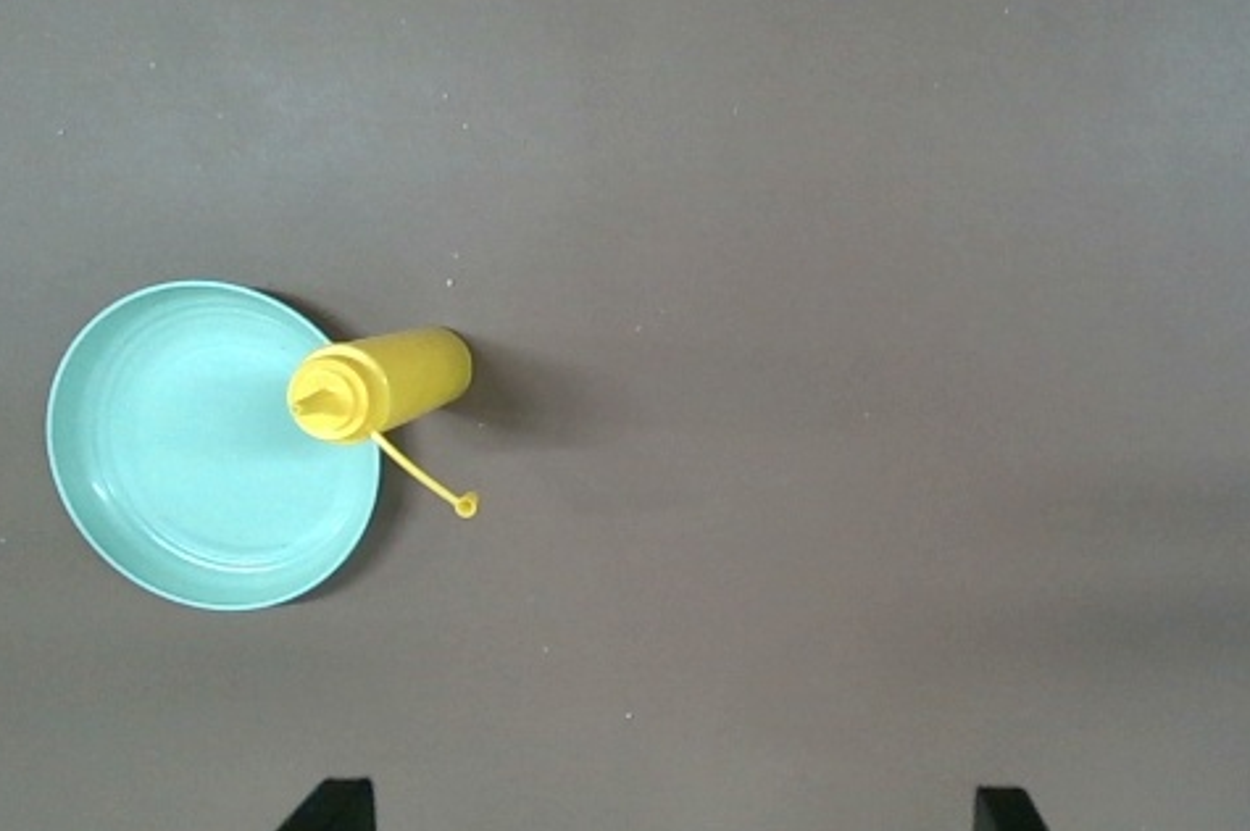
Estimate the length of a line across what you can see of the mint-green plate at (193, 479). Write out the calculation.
Physical span ≈ 19.8 cm
Edges: (139, 294), (276, 604)
Apparent span = √((276 - 139)² + (604 - 294)²) = 339 px
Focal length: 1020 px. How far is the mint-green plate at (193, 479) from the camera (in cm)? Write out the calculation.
Distance = focal length × physical span / apparent span = 1020 × 19.8 / 339 = 59.6 cm
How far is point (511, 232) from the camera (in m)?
0.592
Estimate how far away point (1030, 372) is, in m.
0.603
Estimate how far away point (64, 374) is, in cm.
58.8
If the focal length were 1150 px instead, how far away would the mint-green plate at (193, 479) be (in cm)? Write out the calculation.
Distance = focal length × physical span / apparent span = 1150 × 19.8 / 339 = 67.2 cm
